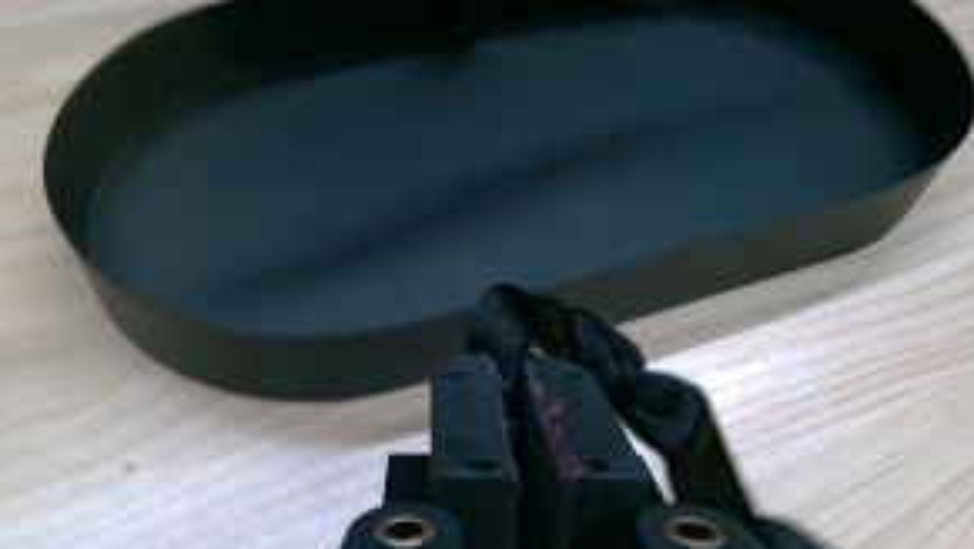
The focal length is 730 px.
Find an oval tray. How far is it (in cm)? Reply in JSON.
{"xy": [359, 148], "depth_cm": 24.9}
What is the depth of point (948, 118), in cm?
24.3
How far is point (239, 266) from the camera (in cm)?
21.8
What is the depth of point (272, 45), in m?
0.26
